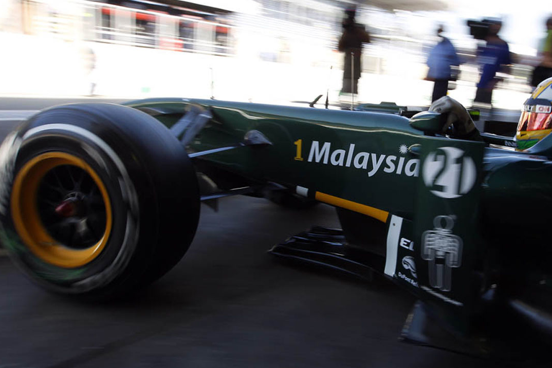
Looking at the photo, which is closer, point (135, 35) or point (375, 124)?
point (375, 124)

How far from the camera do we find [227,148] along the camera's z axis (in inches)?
111

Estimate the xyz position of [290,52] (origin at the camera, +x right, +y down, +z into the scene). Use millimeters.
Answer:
(585, -5461, 22771)

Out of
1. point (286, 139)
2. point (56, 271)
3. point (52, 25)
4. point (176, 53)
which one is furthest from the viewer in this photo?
point (176, 53)

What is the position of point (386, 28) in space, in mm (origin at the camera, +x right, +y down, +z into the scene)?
(1785, -2521, 8875)

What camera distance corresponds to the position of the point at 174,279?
2.64 m

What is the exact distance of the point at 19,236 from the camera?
233 centimetres

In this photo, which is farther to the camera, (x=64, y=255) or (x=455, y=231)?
(x=64, y=255)

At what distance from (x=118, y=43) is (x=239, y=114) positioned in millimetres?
15026

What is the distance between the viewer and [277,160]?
2825 millimetres

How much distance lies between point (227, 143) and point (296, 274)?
2.67ft

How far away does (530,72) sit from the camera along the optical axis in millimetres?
5821

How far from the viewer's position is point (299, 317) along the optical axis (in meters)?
2.34

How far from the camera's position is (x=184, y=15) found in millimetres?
21042

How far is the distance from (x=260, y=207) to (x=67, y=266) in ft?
6.97

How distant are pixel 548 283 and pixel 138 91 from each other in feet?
48.2

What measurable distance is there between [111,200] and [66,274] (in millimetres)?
384

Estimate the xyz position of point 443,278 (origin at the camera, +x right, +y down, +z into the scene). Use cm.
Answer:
(57, 32, 185)

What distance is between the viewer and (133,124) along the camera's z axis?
2.16m

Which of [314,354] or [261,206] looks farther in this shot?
[261,206]

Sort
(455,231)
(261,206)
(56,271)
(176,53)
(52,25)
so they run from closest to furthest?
1. (455,231)
2. (56,271)
3. (261,206)
4. (52,25)
5. (176,53)

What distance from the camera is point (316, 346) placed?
2075mm

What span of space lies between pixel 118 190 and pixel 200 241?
1.22 meters
